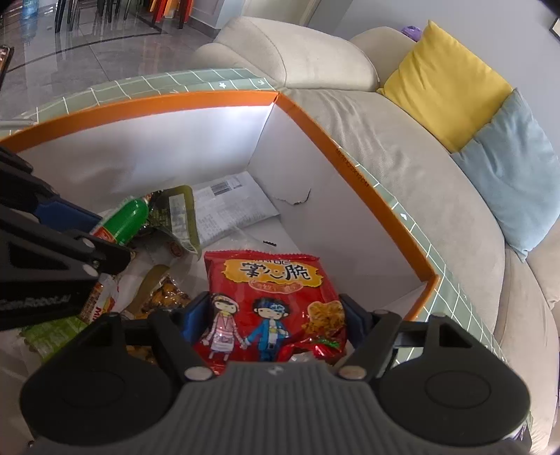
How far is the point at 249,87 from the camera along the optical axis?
440mm

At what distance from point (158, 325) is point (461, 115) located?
1002 millimetres

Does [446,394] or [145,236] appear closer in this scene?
[446,394]

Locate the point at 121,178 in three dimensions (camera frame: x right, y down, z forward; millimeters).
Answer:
(-134, -49, 193)

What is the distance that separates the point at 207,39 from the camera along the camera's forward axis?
1.596 metres

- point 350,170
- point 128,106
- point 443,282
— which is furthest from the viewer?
point 443,282

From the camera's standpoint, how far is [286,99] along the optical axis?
0.714 feet

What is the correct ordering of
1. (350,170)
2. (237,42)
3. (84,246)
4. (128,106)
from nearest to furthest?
(84,246) → (128,106) → (350,170) → (237,42)

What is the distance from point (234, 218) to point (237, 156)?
0.233 feet

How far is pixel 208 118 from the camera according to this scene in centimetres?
20.0

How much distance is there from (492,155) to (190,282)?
0.921 meters

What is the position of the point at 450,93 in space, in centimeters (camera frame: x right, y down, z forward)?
(60.3, -49.5, 66.0)

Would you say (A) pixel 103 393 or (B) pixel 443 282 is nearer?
(A) pixel 103 393

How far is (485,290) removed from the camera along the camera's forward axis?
16.23 inches

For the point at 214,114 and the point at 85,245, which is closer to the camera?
the point at 85,245

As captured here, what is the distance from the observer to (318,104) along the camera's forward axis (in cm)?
51.7

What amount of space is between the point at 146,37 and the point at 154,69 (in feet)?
2.165

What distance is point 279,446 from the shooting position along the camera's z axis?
0.112ft

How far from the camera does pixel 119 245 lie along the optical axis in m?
0.127

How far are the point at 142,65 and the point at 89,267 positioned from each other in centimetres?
161.3

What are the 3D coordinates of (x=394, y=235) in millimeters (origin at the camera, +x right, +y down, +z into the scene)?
(87, 0, 181)

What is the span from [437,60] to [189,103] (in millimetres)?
946

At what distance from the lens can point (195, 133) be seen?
0.675 feet
